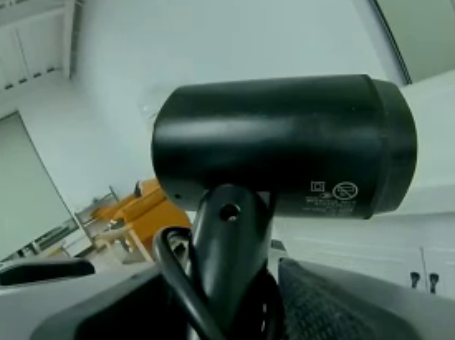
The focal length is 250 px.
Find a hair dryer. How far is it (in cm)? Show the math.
Pixel: (282, 146)
Endpoints: (283, 78), (283, 215)
Size in the image = 215 - 78 = 137 px
Real size: about 6.5 cm
Distance = focal length * real size / size in the image = 250 * 6.5 / 137 = 11.9 cm
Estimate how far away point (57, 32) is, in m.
2.810
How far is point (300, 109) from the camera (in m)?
0.108
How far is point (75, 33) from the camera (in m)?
2.947
